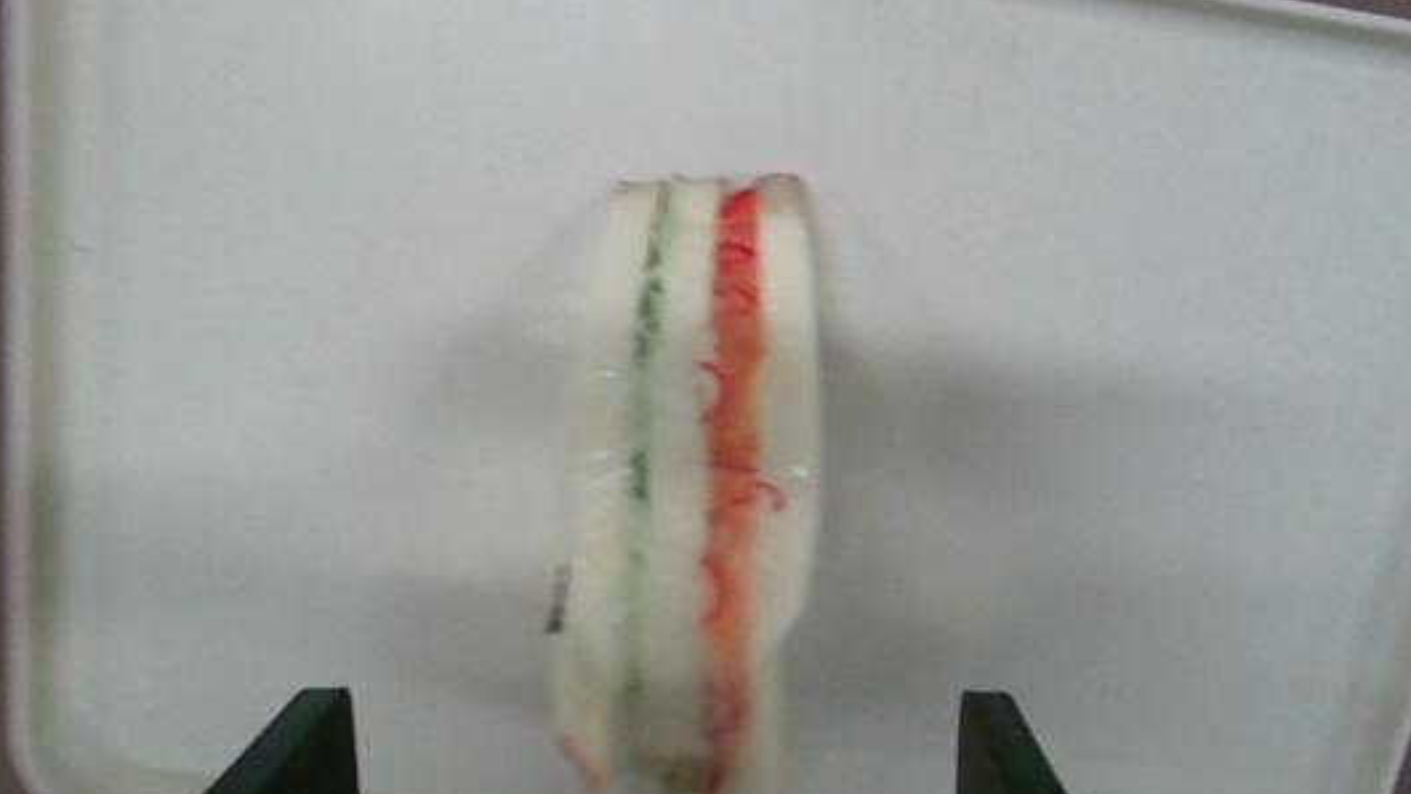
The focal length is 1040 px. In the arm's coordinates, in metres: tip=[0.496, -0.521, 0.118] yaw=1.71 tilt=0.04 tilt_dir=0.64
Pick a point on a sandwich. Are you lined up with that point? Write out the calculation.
Sandwich: at (685, 496)
Where the gripper would land: (676, 595)
Error right in the picture ≈ 0.002 m
Error up in the picture ≈ 0.019 m
Picture right, in the arm's axes = (cos(yaw), sin(yaw)) = (cos(1.71), sin(1.71)) = (-0.139, 0.990)
Picture up, in the arm's axes = (-sin(yaw), cos(yaw)) = (-0.990, -0.139)
Move = error right × picture right + error up × picture up = 0.002 × (-0.139, 0.990) + 0.019 × (-0.990, -0.139) = (-0.019, -0.001) m
Target = tip + move = (0.496, -0.521) + (-0.019, -0.001) = (0.477, -0.522) m
Length of the move = √((-0.019)² + (-0.001)²) = 0.019 m
Lined up (within 0.02 m)? 0.019 < 0.02, so yes
